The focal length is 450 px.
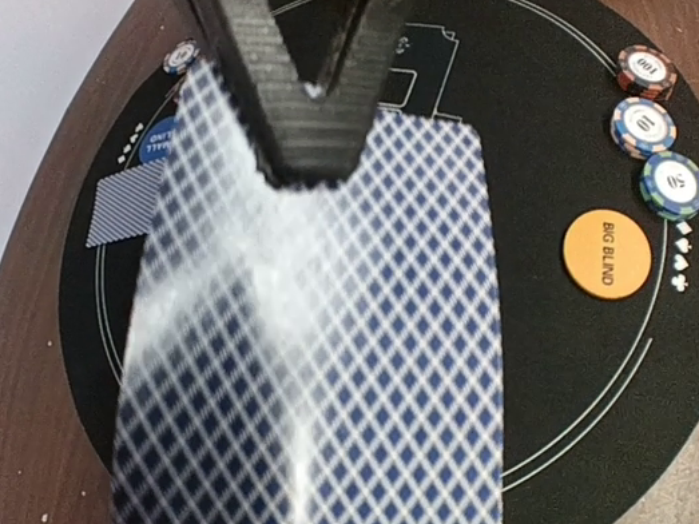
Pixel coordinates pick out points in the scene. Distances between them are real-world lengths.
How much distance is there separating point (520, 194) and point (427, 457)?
200 millimetres

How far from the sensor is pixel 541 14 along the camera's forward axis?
28.0 cm

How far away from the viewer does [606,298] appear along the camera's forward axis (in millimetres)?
201

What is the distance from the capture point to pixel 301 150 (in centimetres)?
7.7

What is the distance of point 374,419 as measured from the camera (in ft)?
0.22

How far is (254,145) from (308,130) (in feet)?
0.03

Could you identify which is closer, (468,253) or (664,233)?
(468,253)

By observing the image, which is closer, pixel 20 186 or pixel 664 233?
pixel 664 233

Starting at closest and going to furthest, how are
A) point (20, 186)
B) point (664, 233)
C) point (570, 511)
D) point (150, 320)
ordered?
point (150, 320) → point (570, 511) → point (664, 233) → point (20, 186)

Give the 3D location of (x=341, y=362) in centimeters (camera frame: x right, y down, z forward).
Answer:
(-0.1, 1.6, 6.9)

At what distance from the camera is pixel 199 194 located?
74 millimetres

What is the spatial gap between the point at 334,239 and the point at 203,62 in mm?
45

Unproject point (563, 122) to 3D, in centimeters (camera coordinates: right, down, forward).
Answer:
(12.9, -8.5, 24.3)

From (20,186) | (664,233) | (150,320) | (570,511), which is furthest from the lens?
(20,186)

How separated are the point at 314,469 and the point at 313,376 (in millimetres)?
15

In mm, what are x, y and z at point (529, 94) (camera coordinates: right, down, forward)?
(114, -107, 257)

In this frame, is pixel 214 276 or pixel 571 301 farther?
pixel 571 301

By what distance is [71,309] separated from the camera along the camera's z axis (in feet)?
0.98

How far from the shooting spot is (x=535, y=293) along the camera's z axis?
214 mm

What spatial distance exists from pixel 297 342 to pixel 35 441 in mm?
332

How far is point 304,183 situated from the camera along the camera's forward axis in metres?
0.08

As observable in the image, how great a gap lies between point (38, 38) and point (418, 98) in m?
0.42

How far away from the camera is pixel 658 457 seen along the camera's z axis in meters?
0.17
